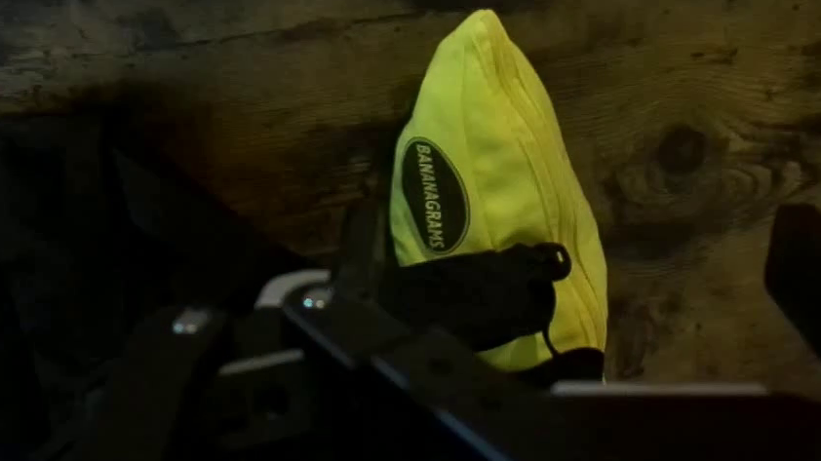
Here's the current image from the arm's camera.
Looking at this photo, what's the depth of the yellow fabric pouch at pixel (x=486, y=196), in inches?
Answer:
Maybe 11.2 in.
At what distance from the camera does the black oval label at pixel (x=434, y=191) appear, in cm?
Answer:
Roughly 29.0 cm from the viewpoint.
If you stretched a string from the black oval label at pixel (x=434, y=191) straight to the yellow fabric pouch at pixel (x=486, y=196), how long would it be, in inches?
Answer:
The distance is about 0.9 in.
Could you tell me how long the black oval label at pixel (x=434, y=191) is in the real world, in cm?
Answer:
Somewhere around 4.8 cm.
